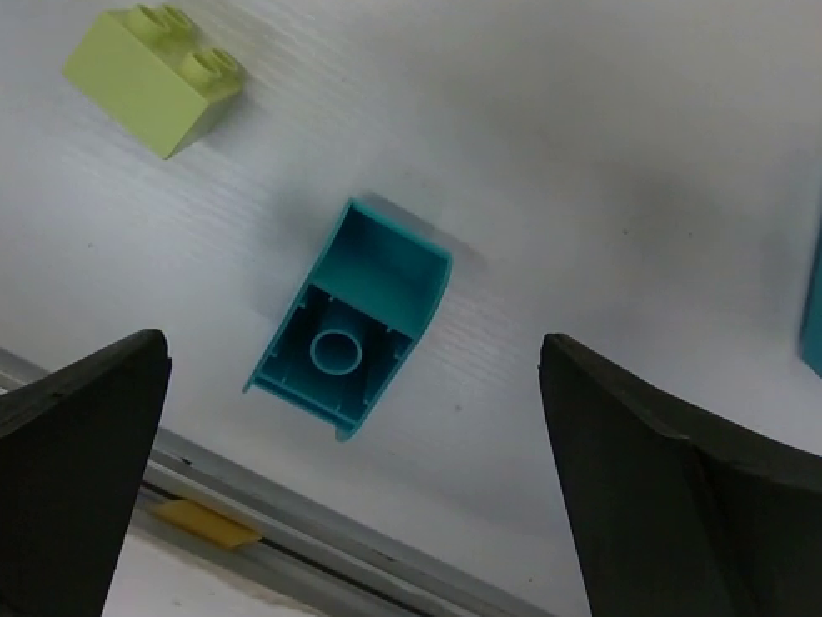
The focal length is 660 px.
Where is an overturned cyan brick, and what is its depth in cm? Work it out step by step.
Pixel: (349, 319)
Edge pixels: (305, 410), (410, 224)
Size in the image = √((410 − 305)² + (410 − 224)²) = 214 px
Physical size ≈ 6.0 cm
Depth = focal length × physical size ÷ size in the image = 660 × 6.0 ÷ 214 = 18.5 cm
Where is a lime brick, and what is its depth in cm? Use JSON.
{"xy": [152, 79], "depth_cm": 15.1}
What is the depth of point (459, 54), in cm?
17.4
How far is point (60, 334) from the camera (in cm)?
21.6
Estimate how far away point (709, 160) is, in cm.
17.9
